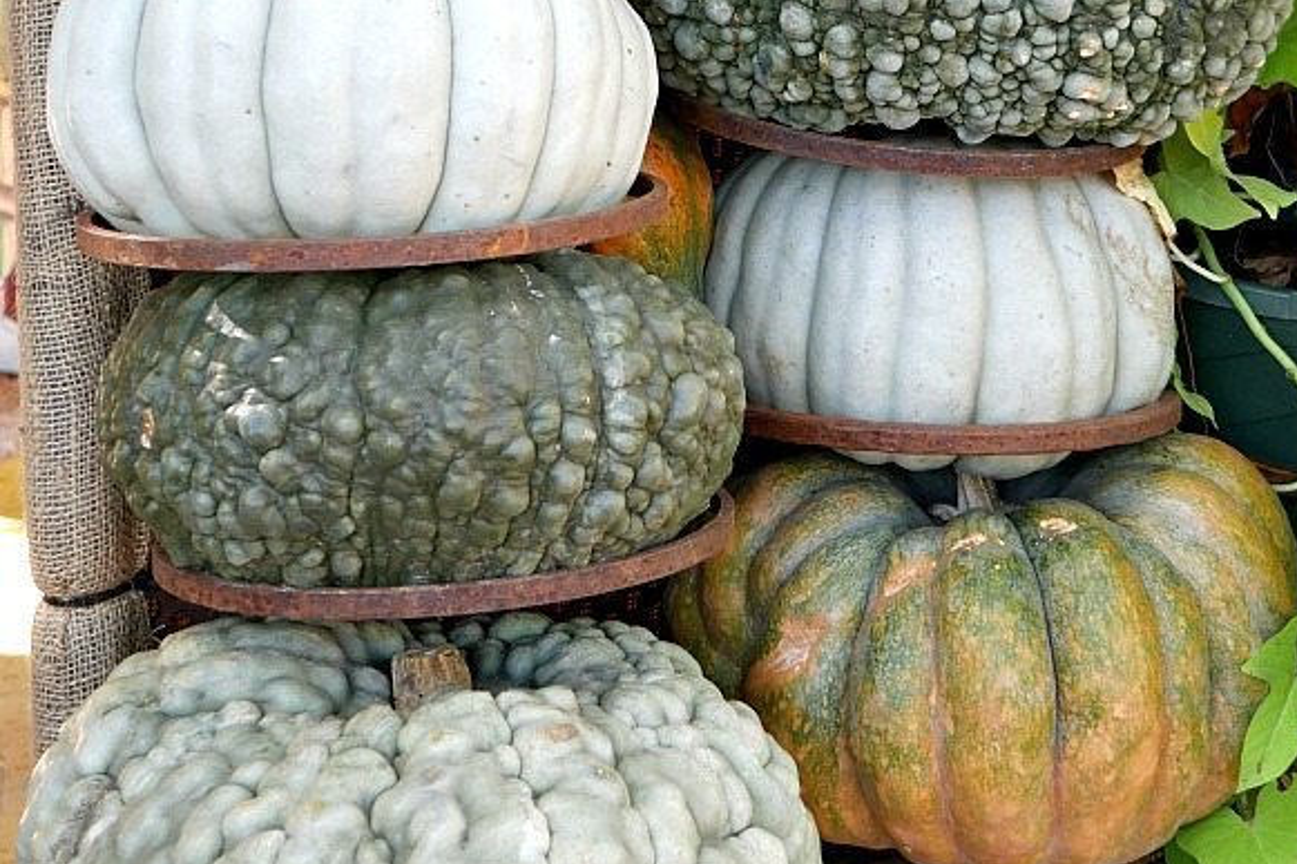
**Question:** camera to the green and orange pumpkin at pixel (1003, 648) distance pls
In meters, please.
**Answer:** Looks like 1.518 m.

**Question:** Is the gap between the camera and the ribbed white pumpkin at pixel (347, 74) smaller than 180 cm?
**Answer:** yes

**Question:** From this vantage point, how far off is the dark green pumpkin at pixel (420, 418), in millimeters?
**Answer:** Maybe 1378 mm.

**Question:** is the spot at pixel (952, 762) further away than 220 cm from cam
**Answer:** no

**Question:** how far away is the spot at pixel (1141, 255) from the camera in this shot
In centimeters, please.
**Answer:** It's about 167.0 cm away.

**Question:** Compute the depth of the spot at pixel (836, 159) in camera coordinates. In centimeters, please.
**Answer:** 161.8 cm, roughly.

